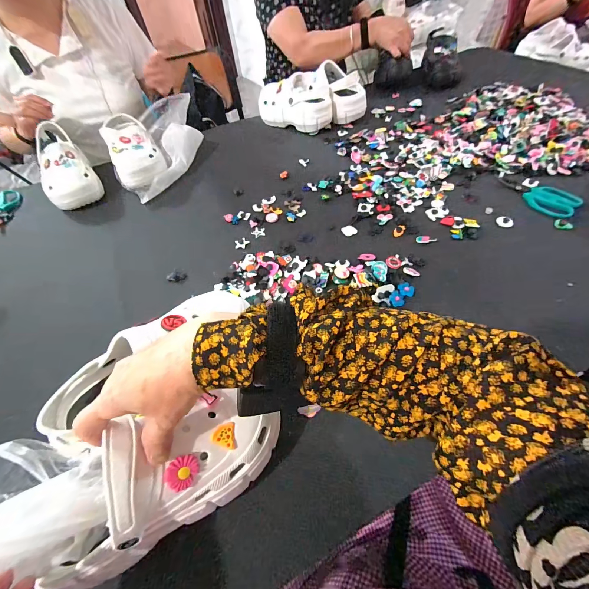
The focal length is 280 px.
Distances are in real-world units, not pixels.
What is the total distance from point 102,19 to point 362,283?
984mm

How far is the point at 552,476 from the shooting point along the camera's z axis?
0.139m

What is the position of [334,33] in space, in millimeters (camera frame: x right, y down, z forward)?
(124, -808, 882)

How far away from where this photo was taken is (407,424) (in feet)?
0.704

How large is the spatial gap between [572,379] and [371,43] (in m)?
1.088

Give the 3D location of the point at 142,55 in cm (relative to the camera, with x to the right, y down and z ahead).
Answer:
(-45.6, -71.5, 85.3)

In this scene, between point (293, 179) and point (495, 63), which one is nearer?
point (293, 179)

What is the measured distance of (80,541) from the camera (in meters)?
0.238

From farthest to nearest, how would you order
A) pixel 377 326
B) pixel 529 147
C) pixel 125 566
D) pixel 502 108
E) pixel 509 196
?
pixel 502 108
pixel 529 147
pixel 509 196
pixel 125 566
pixel 377 326

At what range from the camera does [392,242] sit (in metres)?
0.529

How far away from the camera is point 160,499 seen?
9.51 inches

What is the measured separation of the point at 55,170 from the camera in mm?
655

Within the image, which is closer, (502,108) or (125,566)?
(125,566)

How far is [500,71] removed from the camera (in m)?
1.293

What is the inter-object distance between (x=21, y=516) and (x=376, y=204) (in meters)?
0.642

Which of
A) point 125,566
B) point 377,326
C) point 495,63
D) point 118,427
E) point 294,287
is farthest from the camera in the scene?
point 495,63

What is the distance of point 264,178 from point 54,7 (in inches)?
27.07

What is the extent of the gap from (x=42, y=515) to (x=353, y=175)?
0.708m

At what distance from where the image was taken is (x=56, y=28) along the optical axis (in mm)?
732

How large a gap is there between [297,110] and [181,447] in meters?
0.831

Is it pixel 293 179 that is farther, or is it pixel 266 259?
pixel 293 179

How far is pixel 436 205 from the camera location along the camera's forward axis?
57.0 cm

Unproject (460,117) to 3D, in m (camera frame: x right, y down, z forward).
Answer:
(0.463, -0.494, 0.795)
